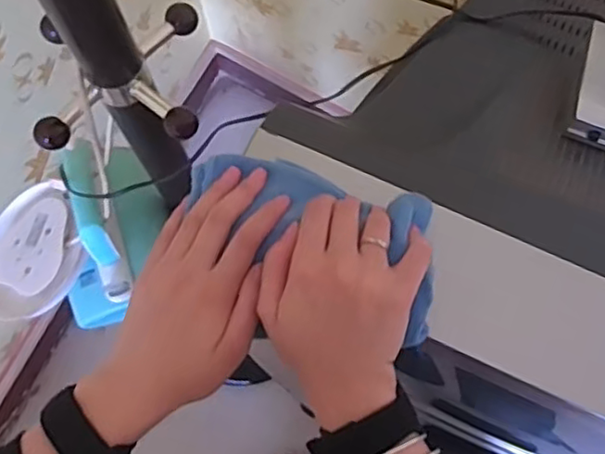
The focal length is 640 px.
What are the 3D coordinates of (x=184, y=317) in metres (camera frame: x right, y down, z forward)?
(-0.072, 0.055, 0.407)

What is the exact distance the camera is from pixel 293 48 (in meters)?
1.340

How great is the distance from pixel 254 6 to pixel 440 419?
0.851 metres

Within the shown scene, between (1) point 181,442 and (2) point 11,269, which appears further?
(1) point 181,442

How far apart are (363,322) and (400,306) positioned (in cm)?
2.4

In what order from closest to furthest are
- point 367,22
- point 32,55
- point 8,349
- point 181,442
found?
point 32,55 < point 367,22 < point 8,349 < point 181,442

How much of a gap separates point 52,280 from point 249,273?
0.410 m

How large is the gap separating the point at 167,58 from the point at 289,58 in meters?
0.256

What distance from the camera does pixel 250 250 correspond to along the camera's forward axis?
41.5cm

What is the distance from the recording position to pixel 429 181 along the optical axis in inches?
19.88

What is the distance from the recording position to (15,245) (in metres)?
0.779

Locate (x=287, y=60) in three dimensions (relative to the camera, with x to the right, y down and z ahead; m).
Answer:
(-0.031, -0.365, 1.389)

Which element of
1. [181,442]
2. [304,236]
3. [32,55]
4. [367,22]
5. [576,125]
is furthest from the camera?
[181,442]

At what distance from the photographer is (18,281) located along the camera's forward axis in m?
0.752

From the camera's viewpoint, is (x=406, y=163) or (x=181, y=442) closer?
(x=406, y=163)

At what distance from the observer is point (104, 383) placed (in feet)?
1.325

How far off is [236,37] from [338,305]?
3.795 ft

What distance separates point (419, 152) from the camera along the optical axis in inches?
19.91

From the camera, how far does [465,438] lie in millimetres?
823

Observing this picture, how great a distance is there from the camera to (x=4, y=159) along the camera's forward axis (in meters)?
1.006

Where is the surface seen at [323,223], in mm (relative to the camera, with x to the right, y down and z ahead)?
(14, -2, 394)

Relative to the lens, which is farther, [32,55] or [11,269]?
[32,55]

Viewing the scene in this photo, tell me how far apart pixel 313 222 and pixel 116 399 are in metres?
0.157
